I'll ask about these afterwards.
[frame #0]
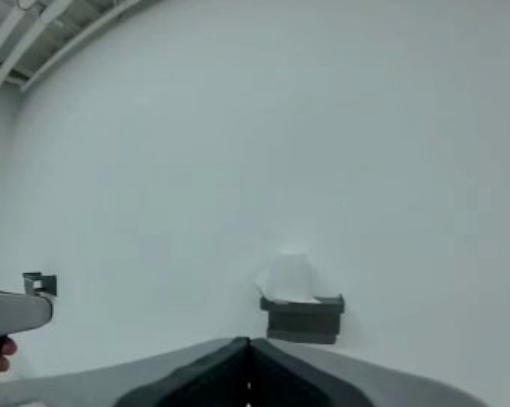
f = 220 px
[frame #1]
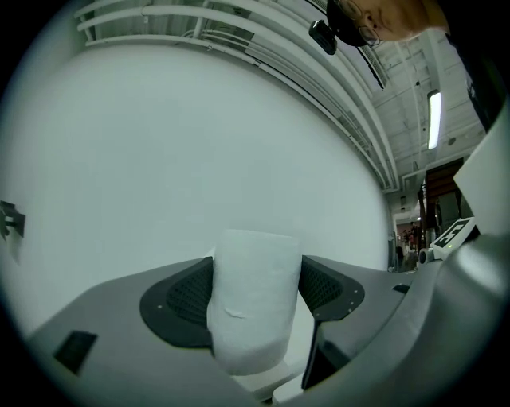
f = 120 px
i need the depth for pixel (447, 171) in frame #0 Estimated at 446 mm.
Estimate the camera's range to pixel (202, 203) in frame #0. About 611 mm.
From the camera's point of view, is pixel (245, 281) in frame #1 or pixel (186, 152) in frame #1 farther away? The more distant is pixel (186, 152) in frame #1.
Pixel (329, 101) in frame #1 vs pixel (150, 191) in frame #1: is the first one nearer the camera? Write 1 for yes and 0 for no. 0
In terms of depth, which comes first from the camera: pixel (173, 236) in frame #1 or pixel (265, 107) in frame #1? The closer one is pixel (173, 236) in frame #1.
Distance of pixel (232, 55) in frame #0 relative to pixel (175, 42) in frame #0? roughly 320 mm
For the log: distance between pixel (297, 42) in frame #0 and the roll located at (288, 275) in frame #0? Around 682 mm, point to point.
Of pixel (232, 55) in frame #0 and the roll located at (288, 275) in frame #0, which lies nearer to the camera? It's the roll located at (288, 275) in frame #0.
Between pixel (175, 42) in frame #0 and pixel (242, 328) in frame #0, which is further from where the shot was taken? I'd go with pixel (175, 42) in frame #0.
